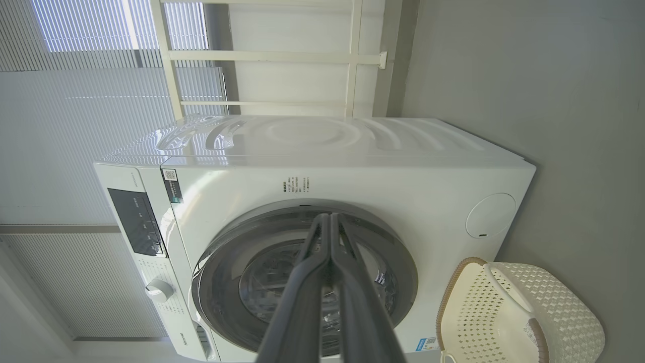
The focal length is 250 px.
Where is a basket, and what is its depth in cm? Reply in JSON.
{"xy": [509, 331], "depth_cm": 51.7}
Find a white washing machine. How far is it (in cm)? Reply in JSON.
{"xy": [220, 185], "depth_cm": 40.2}
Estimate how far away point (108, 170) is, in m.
0.386
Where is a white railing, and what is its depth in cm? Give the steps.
Pixel: (350, 58)
Edges: (162, 59), (385, 59)
Apparent size = 385 − 162 = 223 px
Real size ≈ 74.8 cm
Distance = focal length × real size ÷ apparent size = 250 × 74.8 ÷ 223 = 83.9 cm
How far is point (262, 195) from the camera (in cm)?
41.5
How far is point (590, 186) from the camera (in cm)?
35.1
